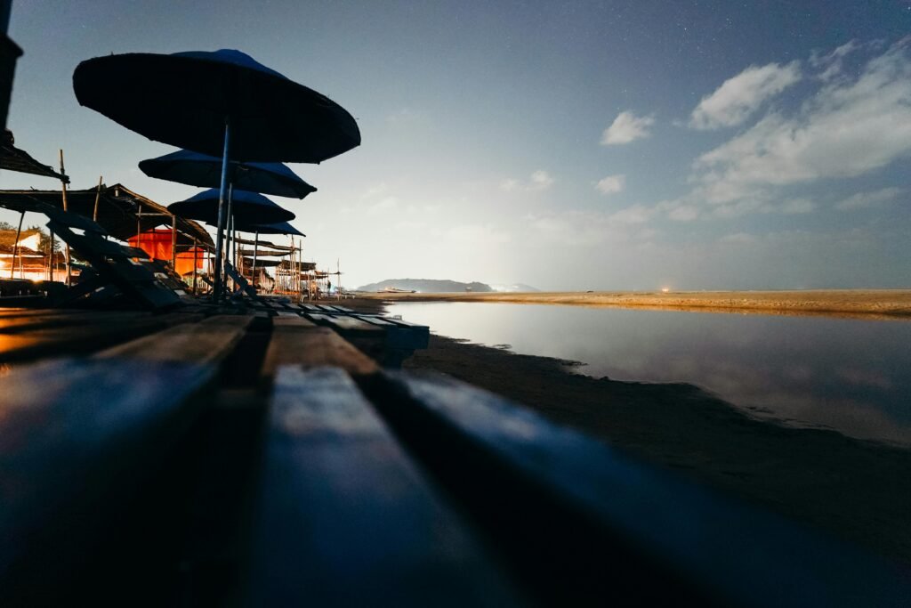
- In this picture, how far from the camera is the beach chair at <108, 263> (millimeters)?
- Approximately 2430 mm
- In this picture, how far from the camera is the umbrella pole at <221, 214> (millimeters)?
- Approximately 3758 mm
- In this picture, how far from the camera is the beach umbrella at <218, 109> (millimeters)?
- Approximately 3494 mm
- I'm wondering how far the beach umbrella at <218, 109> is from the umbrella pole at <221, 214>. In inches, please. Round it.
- Approximately 32 in
